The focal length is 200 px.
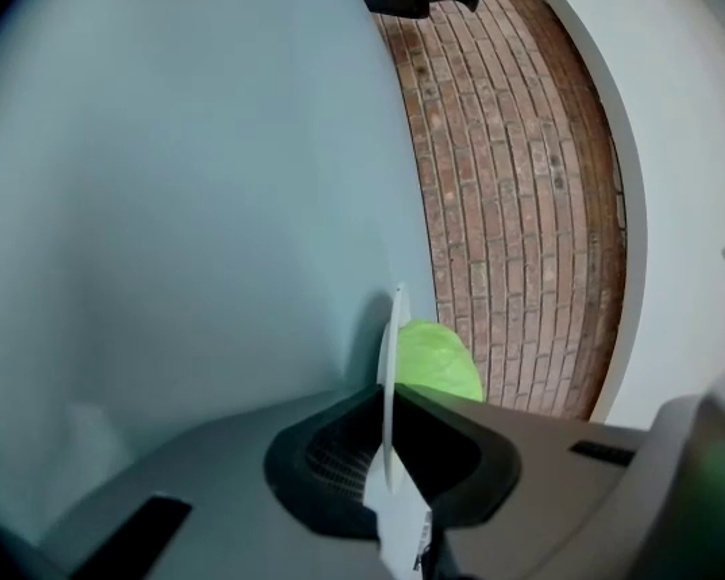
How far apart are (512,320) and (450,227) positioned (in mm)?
365

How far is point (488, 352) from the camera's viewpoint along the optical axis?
1.992 feet

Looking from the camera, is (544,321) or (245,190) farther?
(544,321)

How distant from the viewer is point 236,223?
67 millimetres

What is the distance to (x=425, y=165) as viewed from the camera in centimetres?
53.2

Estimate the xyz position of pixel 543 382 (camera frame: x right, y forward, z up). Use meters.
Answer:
(0.663, 0.549, -0.353)

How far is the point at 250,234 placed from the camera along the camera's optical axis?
73mm

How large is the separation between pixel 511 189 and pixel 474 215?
0.447 ft

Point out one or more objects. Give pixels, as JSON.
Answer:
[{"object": "thin white plate", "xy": [393, 337]}, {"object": "cabbage", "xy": [439, 359]}]

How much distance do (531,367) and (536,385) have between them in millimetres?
94

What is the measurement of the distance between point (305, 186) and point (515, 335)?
73.2cm

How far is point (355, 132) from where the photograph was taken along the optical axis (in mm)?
162

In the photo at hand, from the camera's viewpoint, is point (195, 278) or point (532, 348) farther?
point (532, 348)

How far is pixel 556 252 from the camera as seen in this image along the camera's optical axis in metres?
0.449

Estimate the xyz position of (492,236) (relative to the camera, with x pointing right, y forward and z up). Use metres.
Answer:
(0.379, 0.517, 0.159)

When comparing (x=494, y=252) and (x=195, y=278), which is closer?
(x=195, y=278)

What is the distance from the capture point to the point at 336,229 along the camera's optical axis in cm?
12.9

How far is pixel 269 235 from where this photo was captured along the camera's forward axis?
81 millimetres
